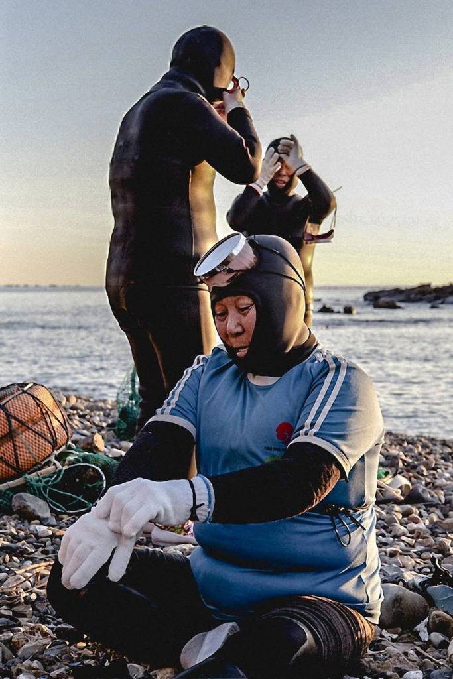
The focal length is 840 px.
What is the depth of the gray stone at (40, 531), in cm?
437.1
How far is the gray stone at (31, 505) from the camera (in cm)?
468.8
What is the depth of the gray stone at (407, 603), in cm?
318.6
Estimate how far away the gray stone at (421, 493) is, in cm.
555.1
